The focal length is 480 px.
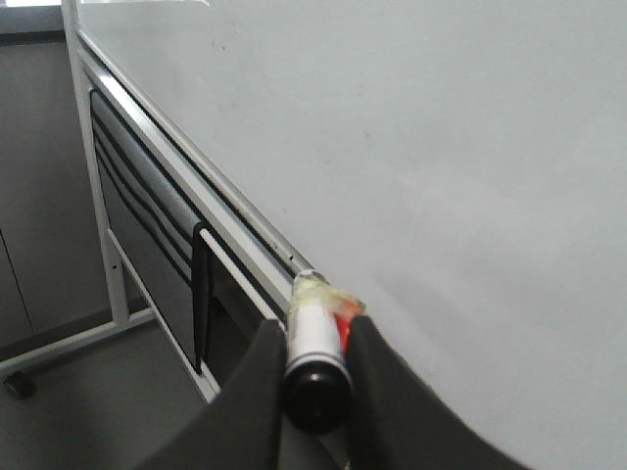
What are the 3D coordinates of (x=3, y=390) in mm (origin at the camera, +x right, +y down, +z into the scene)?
(-738, 389, 1136)

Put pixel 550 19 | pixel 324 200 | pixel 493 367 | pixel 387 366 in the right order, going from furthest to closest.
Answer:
1. pixel 324 200
2. pixel 493 367
3. pixel 550 19
4. pixel 387 366

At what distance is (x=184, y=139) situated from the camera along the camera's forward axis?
1.681ft

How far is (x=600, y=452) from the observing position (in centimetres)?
21.5

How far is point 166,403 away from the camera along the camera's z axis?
117.3cm

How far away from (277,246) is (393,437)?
34.0 cm

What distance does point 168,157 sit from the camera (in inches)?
22.29

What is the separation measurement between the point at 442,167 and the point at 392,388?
0.585ft

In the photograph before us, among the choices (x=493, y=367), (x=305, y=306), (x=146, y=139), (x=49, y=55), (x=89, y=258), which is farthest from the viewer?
(x=89, y=258)

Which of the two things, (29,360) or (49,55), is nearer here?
(49,55)

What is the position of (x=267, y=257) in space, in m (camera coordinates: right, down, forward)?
(-0.046, 0.030, 0.441)

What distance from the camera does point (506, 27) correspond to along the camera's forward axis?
0.645 ft

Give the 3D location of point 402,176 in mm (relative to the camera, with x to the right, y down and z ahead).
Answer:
(47, -27, 267)

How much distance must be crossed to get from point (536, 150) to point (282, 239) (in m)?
0.236

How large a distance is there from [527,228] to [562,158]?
3.5 cm

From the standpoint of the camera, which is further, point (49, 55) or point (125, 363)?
point (125, 363)

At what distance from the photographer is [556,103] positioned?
18.9 centimetres

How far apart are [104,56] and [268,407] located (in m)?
0.694

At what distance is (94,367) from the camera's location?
1220 millimetres

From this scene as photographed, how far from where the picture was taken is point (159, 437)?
110.7 cm

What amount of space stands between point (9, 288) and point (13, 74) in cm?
46.5

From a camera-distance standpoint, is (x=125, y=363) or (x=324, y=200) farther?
(x=125, y=363)

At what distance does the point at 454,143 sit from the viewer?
9.16 inches
